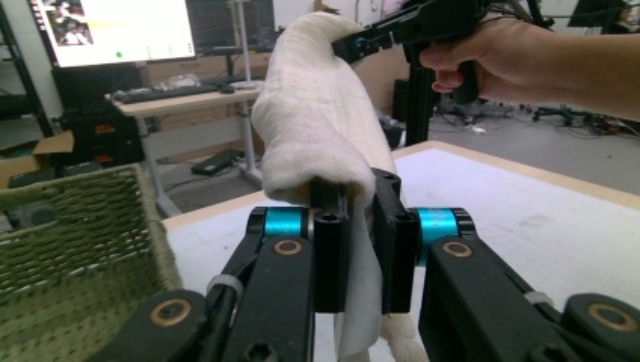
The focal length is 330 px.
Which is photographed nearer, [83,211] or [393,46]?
[393,46]

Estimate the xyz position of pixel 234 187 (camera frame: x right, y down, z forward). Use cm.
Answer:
(-56.1, 4.3, 214.9)

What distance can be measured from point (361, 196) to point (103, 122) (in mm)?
2793

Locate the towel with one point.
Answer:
(317,128)

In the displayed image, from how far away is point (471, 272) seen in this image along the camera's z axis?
0.064m

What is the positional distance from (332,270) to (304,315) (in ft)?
0.091

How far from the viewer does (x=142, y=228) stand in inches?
15.76

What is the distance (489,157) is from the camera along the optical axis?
2.313 feet

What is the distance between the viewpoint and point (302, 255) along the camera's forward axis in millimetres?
68

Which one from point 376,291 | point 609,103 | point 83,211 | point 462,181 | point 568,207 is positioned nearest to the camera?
point 376,291

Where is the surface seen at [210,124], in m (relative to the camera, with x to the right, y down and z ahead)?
(-0.663, -0.344, 1.976)

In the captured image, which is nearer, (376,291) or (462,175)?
(376,291)

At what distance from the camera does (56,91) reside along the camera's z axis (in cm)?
249.0

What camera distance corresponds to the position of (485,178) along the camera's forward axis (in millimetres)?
586

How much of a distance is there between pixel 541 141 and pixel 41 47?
4.004 m

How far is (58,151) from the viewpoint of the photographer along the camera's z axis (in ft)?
6.803

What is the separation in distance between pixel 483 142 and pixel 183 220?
286.0 cm

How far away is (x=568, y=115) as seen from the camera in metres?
3.150
